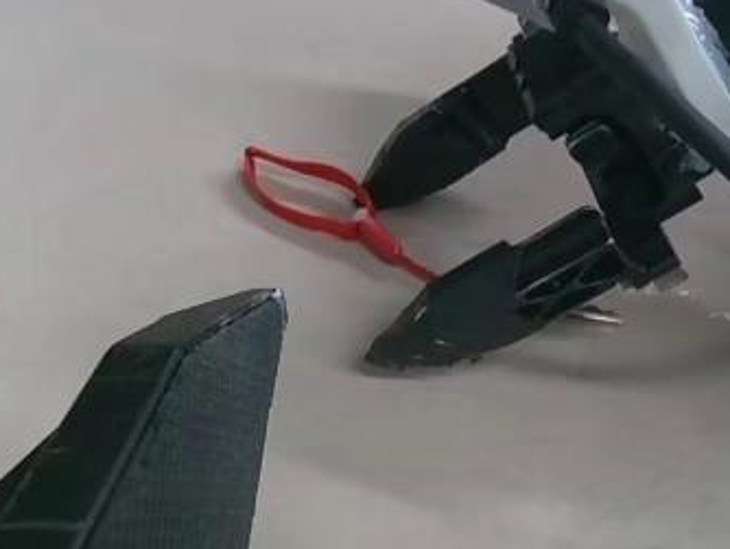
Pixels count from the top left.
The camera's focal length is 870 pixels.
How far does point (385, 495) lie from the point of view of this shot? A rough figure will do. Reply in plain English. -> Approximately 0.22 m.
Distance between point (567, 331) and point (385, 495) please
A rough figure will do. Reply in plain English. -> It comes to 0.08 m.
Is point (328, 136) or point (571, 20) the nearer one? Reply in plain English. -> That would be point (571, 20).
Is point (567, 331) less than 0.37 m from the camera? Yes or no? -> yes
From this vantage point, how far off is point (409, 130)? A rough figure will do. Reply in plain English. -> Estimated at 0.27 m.
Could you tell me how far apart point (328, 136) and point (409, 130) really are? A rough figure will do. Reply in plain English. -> Close to 0.05 m.
